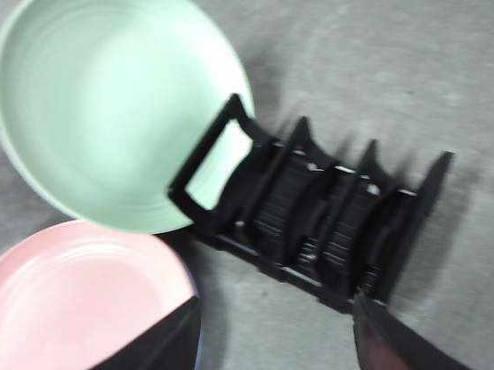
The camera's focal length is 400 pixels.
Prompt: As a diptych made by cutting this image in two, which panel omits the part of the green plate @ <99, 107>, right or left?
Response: Right.

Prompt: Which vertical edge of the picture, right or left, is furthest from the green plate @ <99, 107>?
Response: Right.

